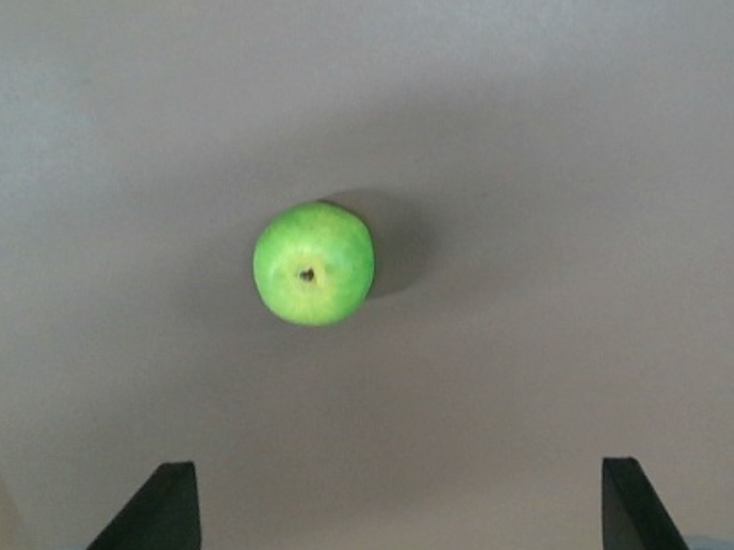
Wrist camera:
- the apple depth estimate: 0.429 m
- the apple lateral position vs fingertips: Left by 0.069 m
